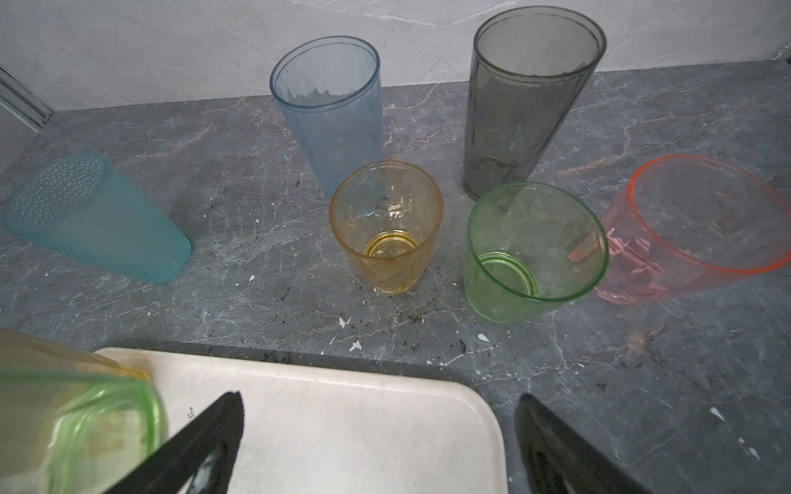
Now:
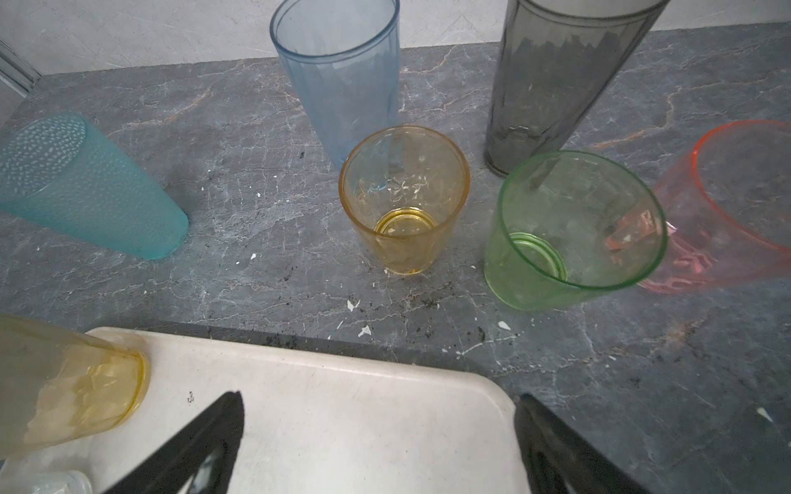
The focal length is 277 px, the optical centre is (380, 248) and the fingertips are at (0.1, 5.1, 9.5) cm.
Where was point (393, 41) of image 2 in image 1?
[375, 92]
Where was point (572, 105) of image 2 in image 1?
[532, 141]
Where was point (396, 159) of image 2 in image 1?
[381, 188]
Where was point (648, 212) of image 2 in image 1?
[594, 233]
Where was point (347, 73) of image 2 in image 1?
[337, 118]
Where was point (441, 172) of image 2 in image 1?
[420, 199]
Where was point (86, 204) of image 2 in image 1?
[101, 233]
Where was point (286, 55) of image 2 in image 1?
[283, 105]
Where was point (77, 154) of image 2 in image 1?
[94, 188]
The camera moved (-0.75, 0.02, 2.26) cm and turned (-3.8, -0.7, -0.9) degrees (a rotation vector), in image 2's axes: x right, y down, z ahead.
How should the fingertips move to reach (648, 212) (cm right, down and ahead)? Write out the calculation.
In image 1: (594, 233)
Lens distortion: small
Corrected for the turn = (594, 233) rotated by (3.8, 0.7, 0.9) degrees = (601, 218)
Parallax in x = 601 − 648 = -47 px
Pixels from centre = 601 − 380 = 221 px
Depth = (focal length × move right − pixels from centre × move ahead) ÷ parallax = (277 × (-0.75) − 221 × 2.26) ÷ (-47) = (-207.75 − 499.46) ÷ (-47) = -707.21 ÷ (-47) = 15.0 cm
Right of the camera = (x − centre x) × depth ÷ focal length = (648 − 380) × 15.0 ÷ 277 = 14.5 cm
Down from the camera = (y − centre y) × depth ÷ focal length = (212 − 248) × 15.0 ÷ 277 = -1.9 cm
Offset = (right, down, depth) − fingertips = (14.5, -1.9, 15.0) − (0.1, 5.1, 9.5) = (14.4, -7.0, 5.5) cm
Would the fingertips close on that exact spot? no
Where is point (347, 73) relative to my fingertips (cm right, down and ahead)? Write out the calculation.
In image 1: (337, 118)
Lens distortion: small
Corrected for the turn = (337, 118) rotated by (3.8, 0.7, 0.9) degrees = (341, 94)
Parallax in y = 94 − 73 = 21 px
Pixels from centre = 94 − 248 = -154 px
Depth = (focal length × move down − pixels from centre × move ahead) ÷ parallax = (277 × 0.02 − (-154) × 2.26) ÷ 21 = (5.54 − (-348.04)) ÷ 21 = 353.58 ÷ 21 = 16.8 cm
Right of the camera ≈ -2.0 cm
Down from the camera ≈ -9.9 cm
Offset = (right, down, depth) − fingertips = (-2.0, -9.9, 16.8) − (0.1, 5.1, 9.5) = (-2.1, -15.0, 7.3) cm
Would the fingertips close on that exact spot? no
